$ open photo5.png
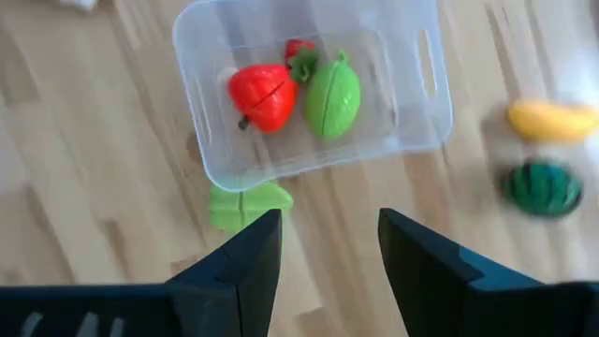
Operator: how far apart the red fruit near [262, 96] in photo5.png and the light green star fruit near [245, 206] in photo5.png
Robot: Around 10.0cm.
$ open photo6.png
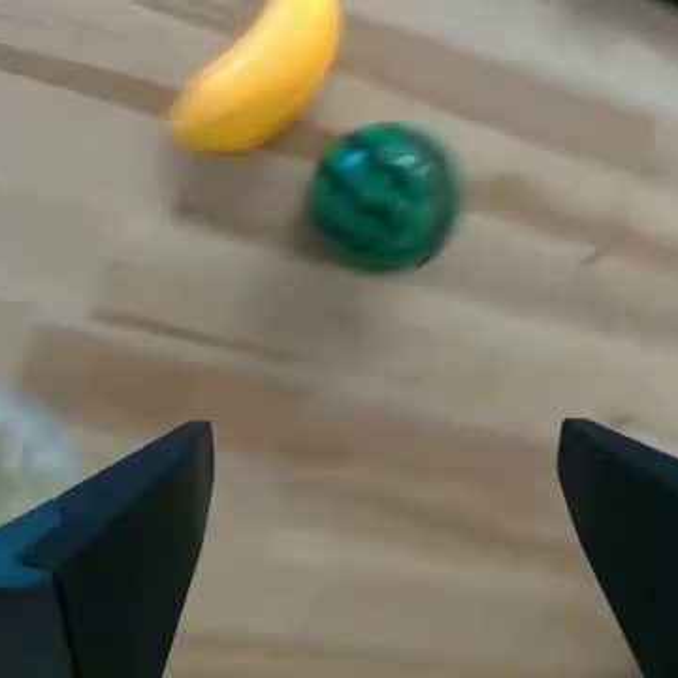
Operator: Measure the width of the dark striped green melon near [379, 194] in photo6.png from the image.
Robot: Around 6.1cm.
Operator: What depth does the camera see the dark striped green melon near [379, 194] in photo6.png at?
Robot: Around 24.3cm.
